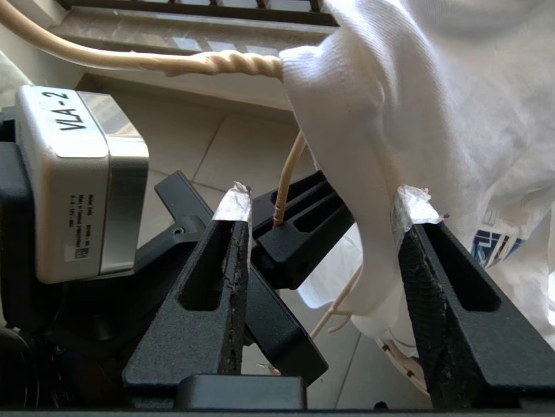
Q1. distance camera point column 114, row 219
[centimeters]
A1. 10.0

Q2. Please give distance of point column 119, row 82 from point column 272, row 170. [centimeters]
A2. 72.9

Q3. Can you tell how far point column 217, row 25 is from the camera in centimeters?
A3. 94.5

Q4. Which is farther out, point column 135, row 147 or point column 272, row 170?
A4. point column 272, row 170

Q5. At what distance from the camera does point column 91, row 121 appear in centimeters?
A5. 9.7

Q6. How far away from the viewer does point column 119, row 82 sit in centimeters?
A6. 138.0

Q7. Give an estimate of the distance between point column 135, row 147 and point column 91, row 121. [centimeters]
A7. 1.3

